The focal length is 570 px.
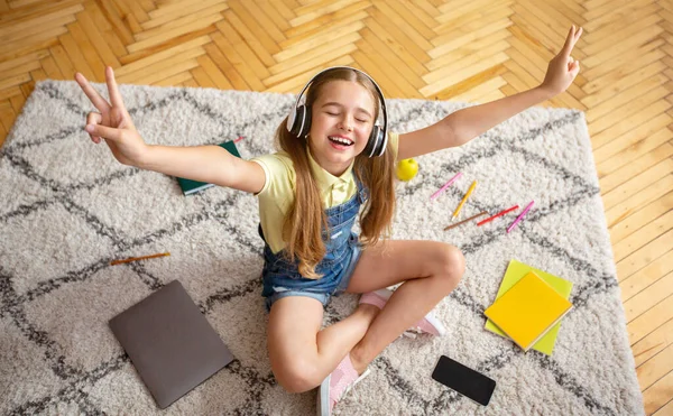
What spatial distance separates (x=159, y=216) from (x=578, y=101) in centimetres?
140

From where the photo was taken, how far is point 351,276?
1407 mm

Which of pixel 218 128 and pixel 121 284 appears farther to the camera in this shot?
pixel 218 128

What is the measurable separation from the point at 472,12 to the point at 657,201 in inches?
37.2

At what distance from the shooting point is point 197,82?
6.29 ft

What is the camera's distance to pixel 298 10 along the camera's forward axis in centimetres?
211

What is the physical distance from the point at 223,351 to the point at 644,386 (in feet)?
3.44

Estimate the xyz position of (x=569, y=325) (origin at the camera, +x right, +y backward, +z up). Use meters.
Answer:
(0.60, -1.47, -0.30)

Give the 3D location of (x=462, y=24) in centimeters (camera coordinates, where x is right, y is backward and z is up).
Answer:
(47, -209, 68)

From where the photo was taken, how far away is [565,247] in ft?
5.25

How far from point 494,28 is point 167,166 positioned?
156 centimetres

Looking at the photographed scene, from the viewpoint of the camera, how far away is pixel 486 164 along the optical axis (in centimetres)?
174

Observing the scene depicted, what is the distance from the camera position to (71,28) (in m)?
2.03

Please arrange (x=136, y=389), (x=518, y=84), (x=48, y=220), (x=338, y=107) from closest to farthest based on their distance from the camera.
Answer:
1. (x=338, y=107)
2. (x=136, y=389)
3. (x=48, y=220)
4. (x=518, y=84)

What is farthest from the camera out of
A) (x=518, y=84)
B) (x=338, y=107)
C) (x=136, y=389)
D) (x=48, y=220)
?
(x=518, y=84)

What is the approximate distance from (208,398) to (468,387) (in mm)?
623

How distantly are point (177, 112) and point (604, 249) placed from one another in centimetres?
135

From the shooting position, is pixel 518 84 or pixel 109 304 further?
pixel 518 84

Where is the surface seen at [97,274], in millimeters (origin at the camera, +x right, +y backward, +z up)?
(-641, -1517, -177)

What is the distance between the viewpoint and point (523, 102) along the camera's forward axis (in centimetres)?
118

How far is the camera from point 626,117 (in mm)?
1879

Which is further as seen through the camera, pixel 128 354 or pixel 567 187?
pixel 567 187

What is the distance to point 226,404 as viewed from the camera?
1.34m
